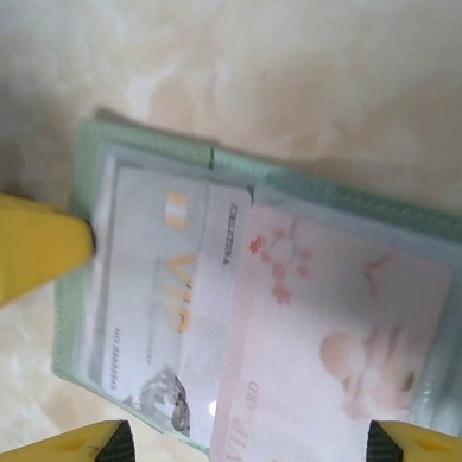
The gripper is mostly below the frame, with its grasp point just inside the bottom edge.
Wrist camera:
To center the gripper's aim on the white credit card @ (178, 226), which vertical direction in the camera picture? Answer: up
Relative to the gripper, is the white credit card @ (178, 226) on the left? Return a boolean. Answer: true
Is the white credit card @ (178, 226) beyond where the jaws end up after a 3 cm advance along their pointing direction? Return a boolean. Answer: true
